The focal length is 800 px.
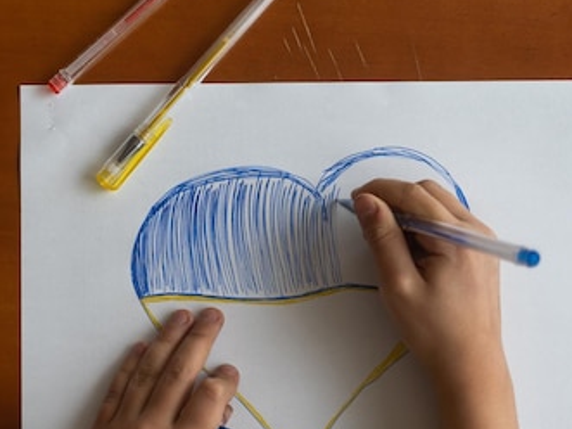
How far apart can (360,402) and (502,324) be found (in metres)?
0.11

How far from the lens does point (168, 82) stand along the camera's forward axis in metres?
0.53

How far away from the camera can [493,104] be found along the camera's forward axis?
56 cm

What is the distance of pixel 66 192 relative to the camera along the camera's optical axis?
0.52 meters

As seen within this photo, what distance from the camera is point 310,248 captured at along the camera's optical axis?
545 millimetres

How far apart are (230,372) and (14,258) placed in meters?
0.16

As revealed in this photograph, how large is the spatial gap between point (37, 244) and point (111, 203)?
57 mm

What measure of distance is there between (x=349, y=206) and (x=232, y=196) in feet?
0.26

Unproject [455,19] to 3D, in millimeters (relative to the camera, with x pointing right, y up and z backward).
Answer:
(114, 132, -555)

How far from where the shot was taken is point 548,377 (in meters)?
0.56

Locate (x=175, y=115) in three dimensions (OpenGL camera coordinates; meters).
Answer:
(-0.07, 0.07, -0.53)

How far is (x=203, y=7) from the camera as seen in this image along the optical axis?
538 mm

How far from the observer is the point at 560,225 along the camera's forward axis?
22.1 inches

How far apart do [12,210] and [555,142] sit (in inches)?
14.5

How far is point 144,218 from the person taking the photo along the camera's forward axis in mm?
525

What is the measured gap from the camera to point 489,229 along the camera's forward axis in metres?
0.54

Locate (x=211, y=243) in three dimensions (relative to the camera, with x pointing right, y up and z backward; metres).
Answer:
(-0.05, -0.02, -0.53)

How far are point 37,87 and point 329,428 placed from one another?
299mm
